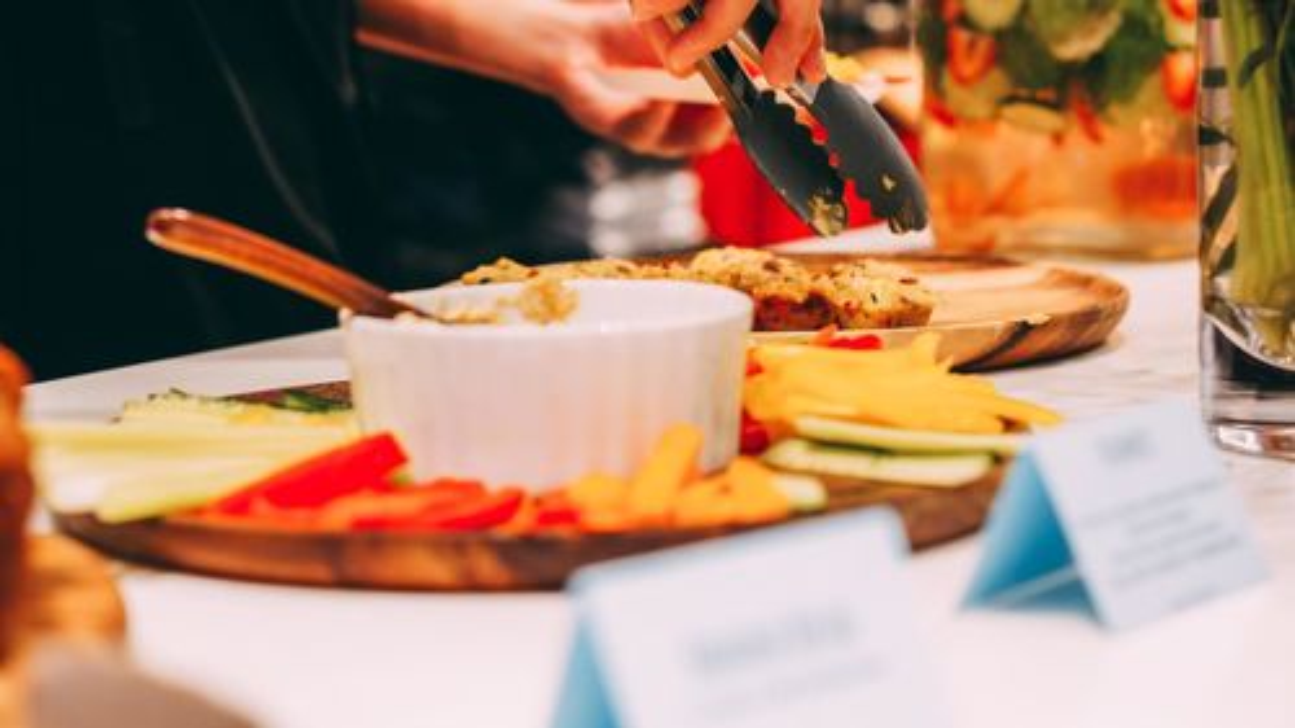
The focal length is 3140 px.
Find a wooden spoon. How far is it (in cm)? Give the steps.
Position in the image: (270, 262)
Endpoints: (148, 218), (436, 317)
Apparent span = √((436 − 148)² + (317 − 218)²) = 305 px
Physical span ≈ 9.8 cm
Distance from the camera = focal length × physical span ÷ apparent span = 3140 × 9.8 ÷ 305 = 100.9 cm
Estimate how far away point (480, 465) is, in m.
1.025
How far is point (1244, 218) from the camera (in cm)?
116.2
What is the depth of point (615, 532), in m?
0.947
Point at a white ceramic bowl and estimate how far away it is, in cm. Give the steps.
Position in the image: (555, 379)
Endpoints: (358, 400), (742, 364)
Apparent span = √((742 − 358)² + (400 − 364)²) = 386 px
Physical span ≈ 12.6 cm
Distance from the camera = focal length × physical span ÷ apparent span = 3140 × 12.6 ÷ 386 = 102.5 cm
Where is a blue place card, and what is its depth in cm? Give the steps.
Position in the image: (1120, 519)
Endpoints: (985, 537), (1239, 503)
Apparent span = √((1239 − 985)² + (537 − 503)²) = 256 px
Physical span ≈ 7.7 cm
Distance from the camera = focal length × physical span ÷ apparent span = 3140 × 7.7 ÷ 256 = 94.4 cm
